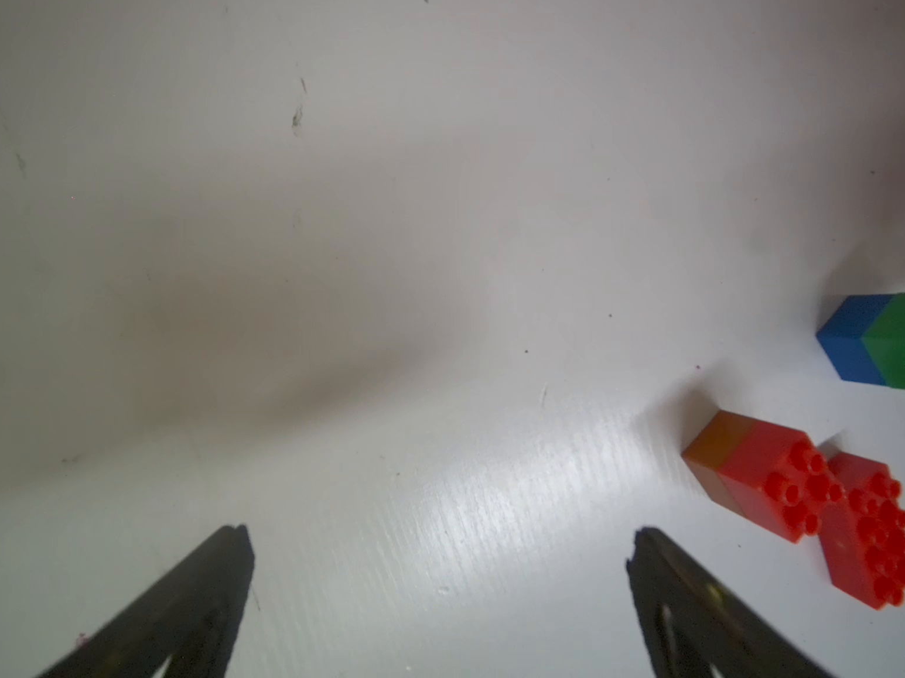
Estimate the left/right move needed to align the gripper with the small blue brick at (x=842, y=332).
20.4 centimetres right

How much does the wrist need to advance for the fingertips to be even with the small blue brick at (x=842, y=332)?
About 11.3 centimetres

